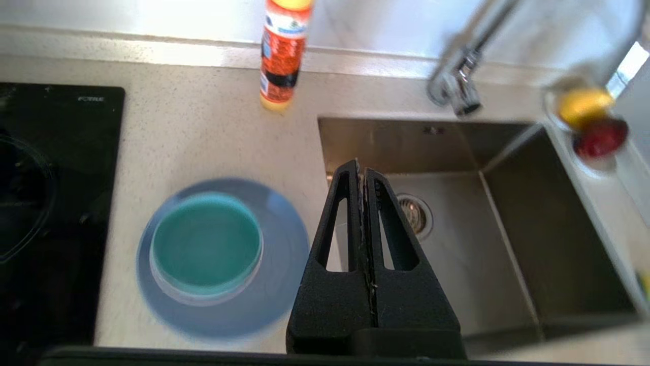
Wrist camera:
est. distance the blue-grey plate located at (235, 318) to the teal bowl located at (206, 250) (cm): 8.7
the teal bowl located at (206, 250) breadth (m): 0.134
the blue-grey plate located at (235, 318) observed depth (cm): 38.8
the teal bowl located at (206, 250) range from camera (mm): 383
